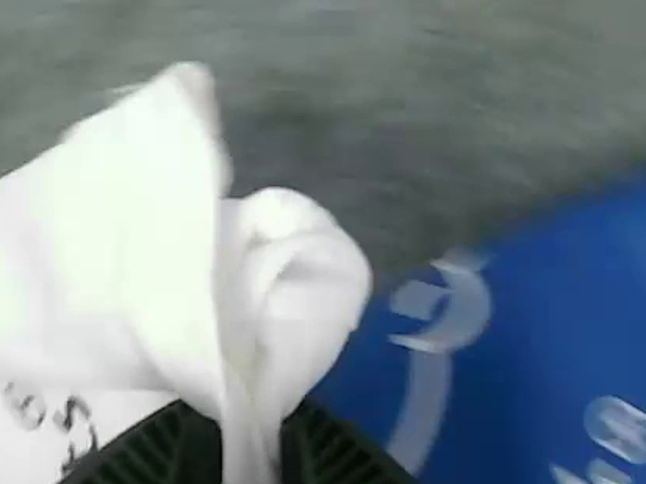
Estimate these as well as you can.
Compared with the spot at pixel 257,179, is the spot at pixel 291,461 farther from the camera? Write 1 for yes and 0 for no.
0
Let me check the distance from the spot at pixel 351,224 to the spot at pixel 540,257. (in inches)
3.0in
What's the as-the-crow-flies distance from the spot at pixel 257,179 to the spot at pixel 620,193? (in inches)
4.6in
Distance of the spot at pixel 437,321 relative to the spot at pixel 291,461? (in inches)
2.8in
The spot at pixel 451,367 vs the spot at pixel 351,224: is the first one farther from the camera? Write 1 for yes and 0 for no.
0
